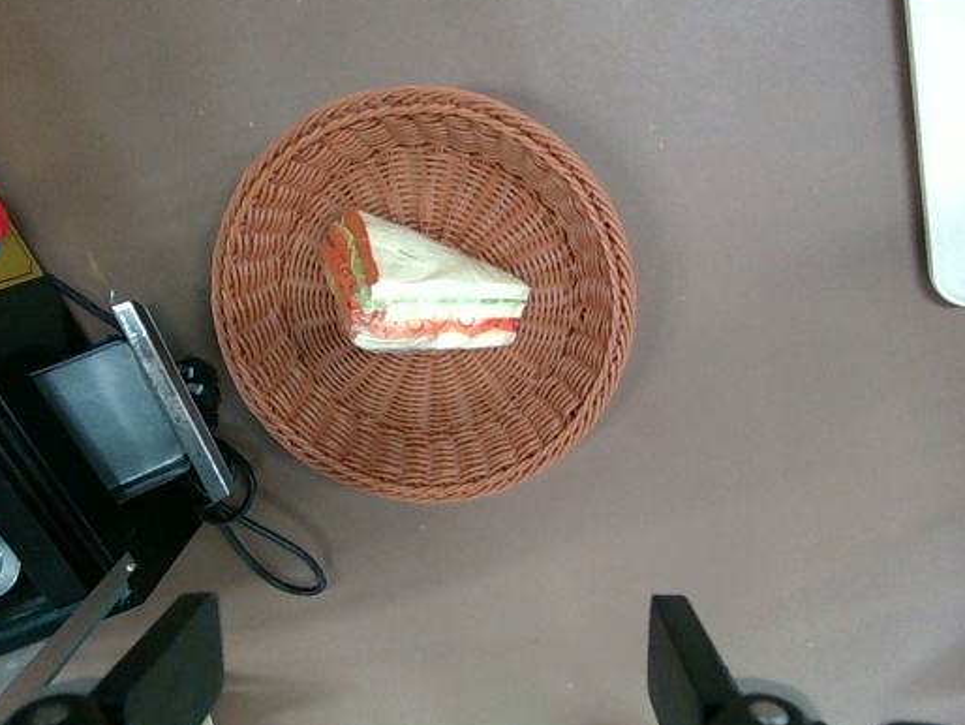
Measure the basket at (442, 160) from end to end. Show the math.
True span ≈ 28.7 cm
Opposite edges: (213, 293), (633, 293)
Span in the image = 633 - 213 = 420 px
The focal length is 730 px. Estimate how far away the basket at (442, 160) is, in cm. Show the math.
Depth = focal length × true span / span in the image = 730 × 28.7 / 420 = 49.9 cm
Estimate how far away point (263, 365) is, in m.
0.529
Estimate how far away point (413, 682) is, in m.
0.670
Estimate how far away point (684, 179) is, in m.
0.525
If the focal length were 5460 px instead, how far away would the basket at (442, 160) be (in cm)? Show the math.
Depth = focal length × true span / span in the image = 5460 × 28.7 / 420 = 373.1 cm
